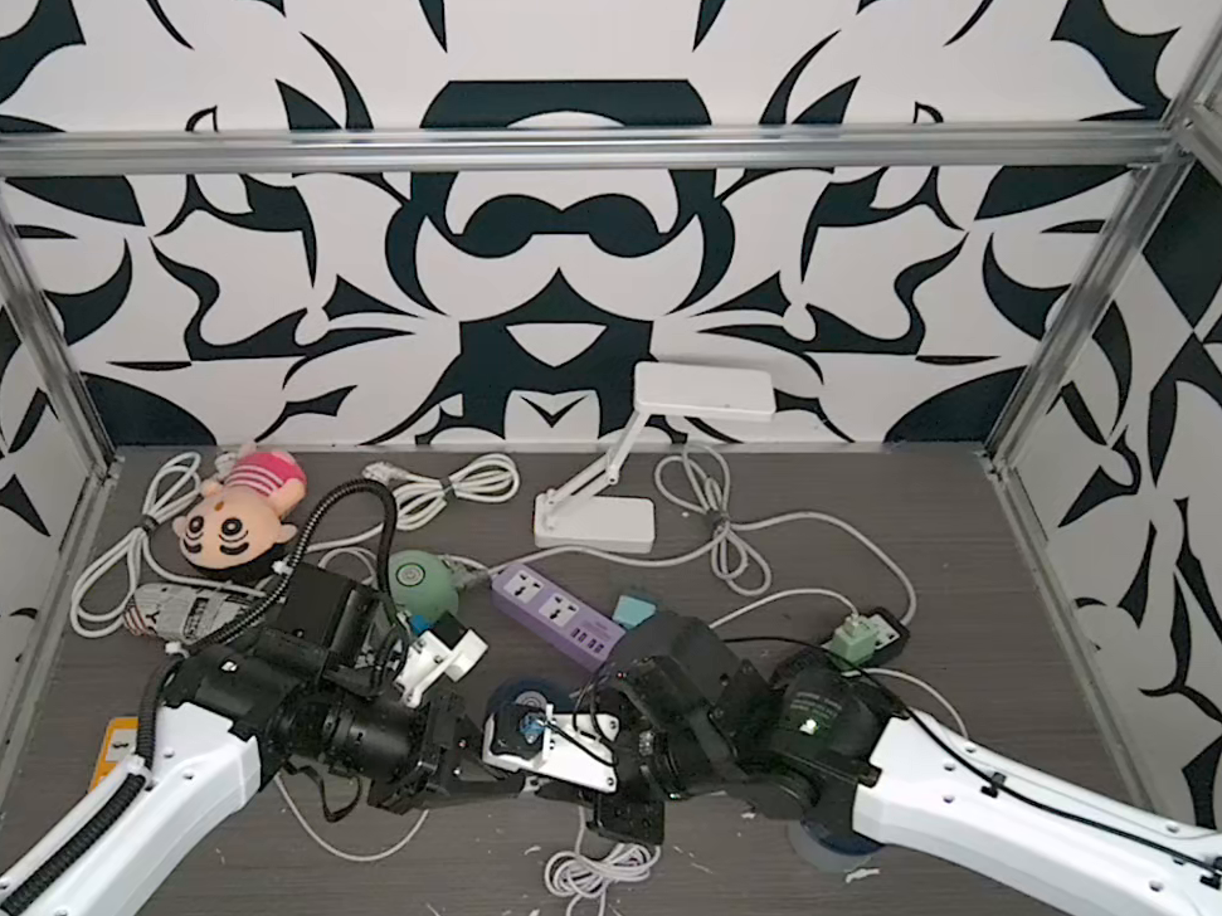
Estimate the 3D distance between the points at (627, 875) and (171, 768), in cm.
48.4
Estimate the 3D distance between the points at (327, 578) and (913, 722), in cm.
36.9
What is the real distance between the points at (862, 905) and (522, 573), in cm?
47.1
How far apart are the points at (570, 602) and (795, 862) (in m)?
0.34
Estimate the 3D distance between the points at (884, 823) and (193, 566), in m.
0.78
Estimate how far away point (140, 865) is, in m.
0.47
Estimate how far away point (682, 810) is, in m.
0.93
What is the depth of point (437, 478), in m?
1.16
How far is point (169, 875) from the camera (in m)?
0.52
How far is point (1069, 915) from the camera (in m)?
0.48
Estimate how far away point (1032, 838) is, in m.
0.47
